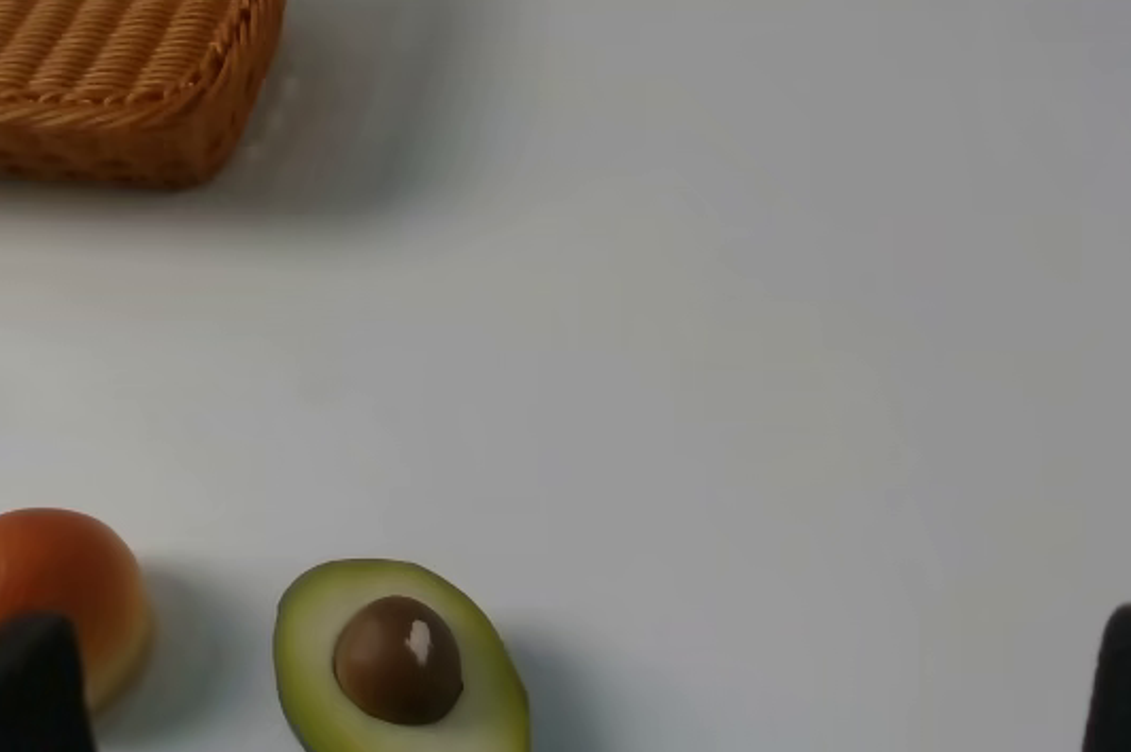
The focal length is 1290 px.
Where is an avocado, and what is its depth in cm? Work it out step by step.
Position in the image: (402, 697)
Edge pixels: (279, 692), (524, 692)
Apparent size = 524 - 279 = 245 px
Real size ≈ 6.8 cm
Distance = focal length · real size / apparent size = 1290 · 6.8 / 245 = 35.8 cm
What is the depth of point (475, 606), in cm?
38.8
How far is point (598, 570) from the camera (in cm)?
42.9
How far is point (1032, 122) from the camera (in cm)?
56.9
